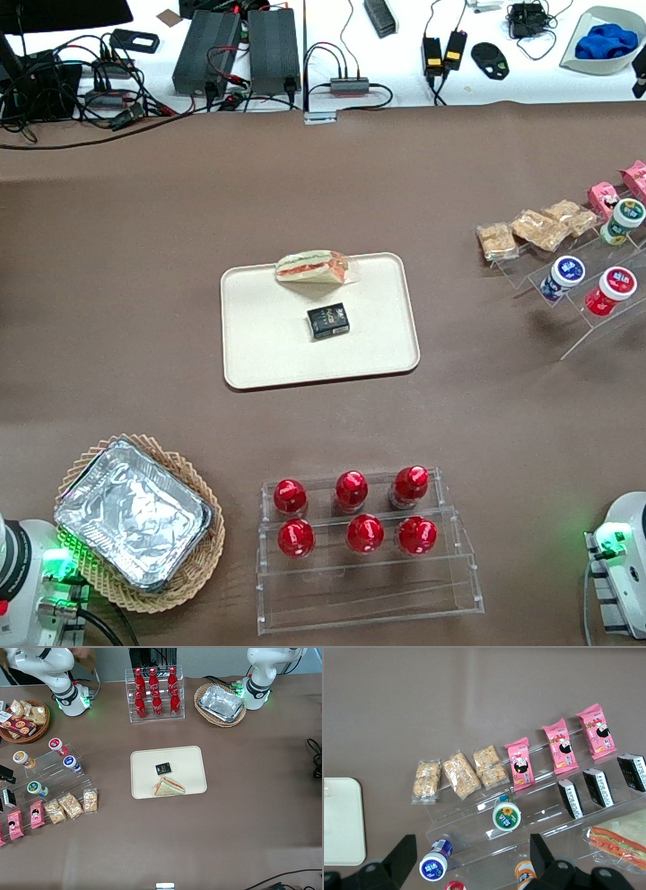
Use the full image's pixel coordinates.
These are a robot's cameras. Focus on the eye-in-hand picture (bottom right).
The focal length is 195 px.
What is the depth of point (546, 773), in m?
0.529
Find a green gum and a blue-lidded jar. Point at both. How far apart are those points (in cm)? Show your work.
Green gum: at (506, 815), depth ~ 37.9 cm
Blue-lidded jar: at (435, 866), depth ~ 39.3 cm
Difference in the image plane ~ 18.0 cm
Depth difference = 39.3 - 37.9 = 1.4 cm
Straight-line distance = sqrt(difference in the image plane**2 + depth difference**2) = sqrt(18.0**2 + 1.4**2) = 18.1 cm
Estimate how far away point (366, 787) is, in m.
0.559
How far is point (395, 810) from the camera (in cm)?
56.2
